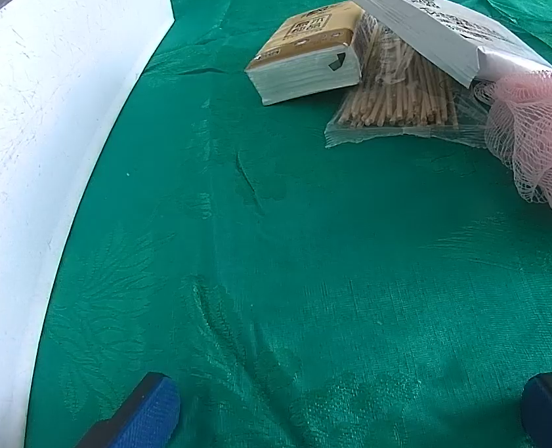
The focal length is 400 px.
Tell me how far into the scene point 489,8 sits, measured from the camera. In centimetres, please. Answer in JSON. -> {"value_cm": 29.3}
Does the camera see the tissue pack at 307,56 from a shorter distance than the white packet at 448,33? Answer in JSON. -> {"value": false}
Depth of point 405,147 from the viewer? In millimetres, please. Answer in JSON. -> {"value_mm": 171}
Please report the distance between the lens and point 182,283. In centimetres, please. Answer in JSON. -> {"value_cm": 14.2}
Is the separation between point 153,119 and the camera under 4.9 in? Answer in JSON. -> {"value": false}
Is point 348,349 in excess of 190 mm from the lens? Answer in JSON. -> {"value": false}
